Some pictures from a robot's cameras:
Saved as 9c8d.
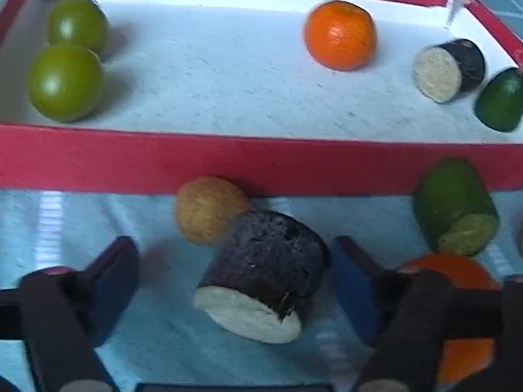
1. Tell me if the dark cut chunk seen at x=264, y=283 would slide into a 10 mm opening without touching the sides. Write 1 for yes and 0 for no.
0
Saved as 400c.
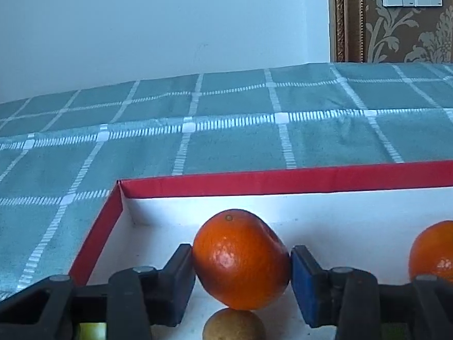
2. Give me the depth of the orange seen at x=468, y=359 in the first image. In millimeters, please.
124
